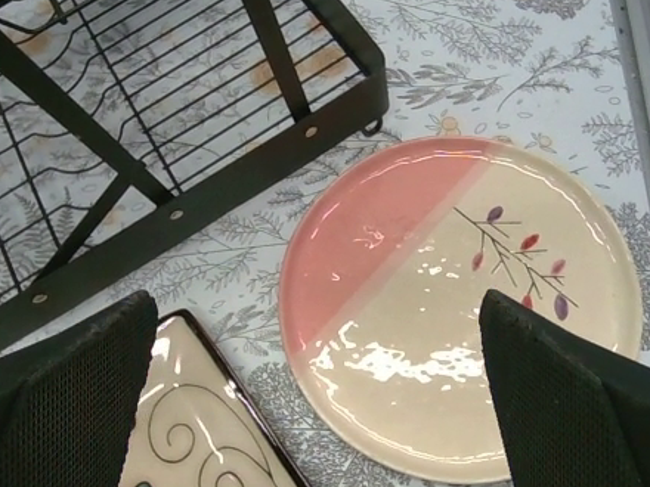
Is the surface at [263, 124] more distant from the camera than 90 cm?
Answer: No
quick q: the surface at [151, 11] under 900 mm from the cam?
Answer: Yes
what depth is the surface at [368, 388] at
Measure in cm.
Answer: 34 cm
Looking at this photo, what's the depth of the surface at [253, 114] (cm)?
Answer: 42 cm
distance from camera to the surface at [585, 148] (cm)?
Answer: 38 cm
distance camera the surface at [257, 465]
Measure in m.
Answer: 0.33 m
